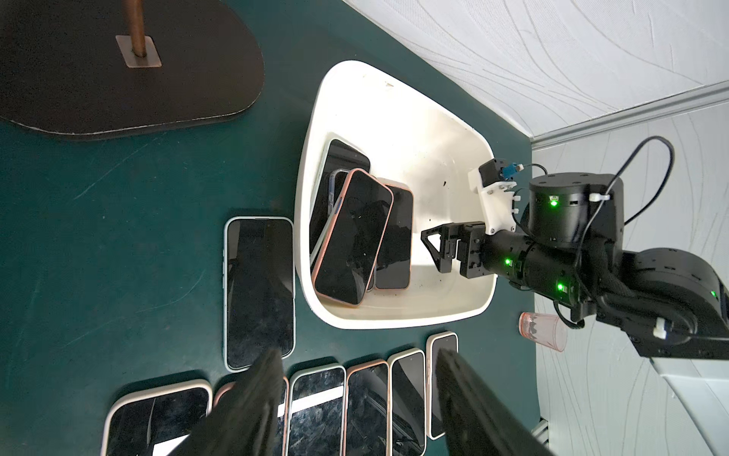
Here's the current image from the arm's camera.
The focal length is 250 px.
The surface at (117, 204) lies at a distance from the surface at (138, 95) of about 89 mm.
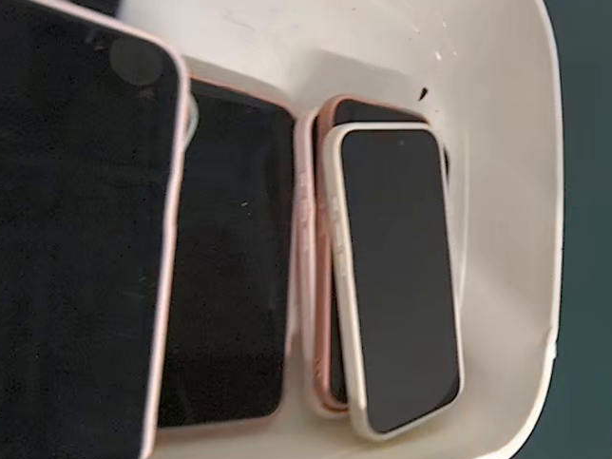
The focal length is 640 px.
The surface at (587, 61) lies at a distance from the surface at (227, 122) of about 370 mm.
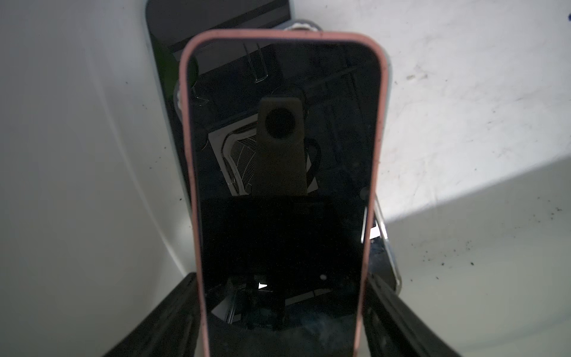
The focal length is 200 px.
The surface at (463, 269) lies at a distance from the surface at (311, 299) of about 114 mm.
